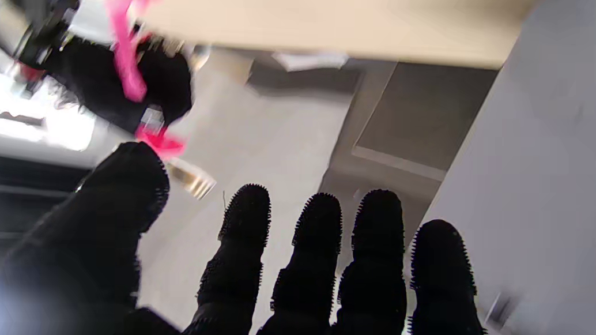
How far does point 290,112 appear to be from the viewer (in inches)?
28.92

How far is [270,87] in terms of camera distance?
0.812 m

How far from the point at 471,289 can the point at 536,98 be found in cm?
18.2

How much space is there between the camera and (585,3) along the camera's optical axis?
0.225 m

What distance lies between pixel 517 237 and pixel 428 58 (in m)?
0.337

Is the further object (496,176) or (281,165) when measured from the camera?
(281,165)

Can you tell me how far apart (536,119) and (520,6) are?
0.468 feet

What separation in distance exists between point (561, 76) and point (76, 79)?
0.347m

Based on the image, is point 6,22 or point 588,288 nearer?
point 588,288

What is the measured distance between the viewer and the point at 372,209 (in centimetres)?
13.1

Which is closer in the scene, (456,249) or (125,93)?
(456,249)

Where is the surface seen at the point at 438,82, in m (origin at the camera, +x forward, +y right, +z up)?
(0.541, 0.227, 0.136)

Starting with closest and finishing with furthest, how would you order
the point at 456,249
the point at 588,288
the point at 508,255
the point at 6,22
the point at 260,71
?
the point at 456,249
the point at 588,288
the point at 508,255
the point at 6,22
the point at 260,71

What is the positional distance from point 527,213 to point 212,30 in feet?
2.234

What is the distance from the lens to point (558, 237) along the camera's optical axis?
0.570 feet

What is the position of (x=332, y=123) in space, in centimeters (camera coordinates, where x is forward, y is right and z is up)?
(64.5, 6.7, 8.6)

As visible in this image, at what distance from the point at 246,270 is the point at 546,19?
291mm

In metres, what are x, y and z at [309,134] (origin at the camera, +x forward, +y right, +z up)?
(0.674, 0.023, 0.068)

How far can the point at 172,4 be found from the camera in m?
0.617

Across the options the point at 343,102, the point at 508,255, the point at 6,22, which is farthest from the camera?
the point at 343,102

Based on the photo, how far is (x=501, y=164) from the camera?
234 millimetres

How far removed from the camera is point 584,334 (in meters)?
0.148

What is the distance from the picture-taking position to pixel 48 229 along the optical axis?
5.7 cm
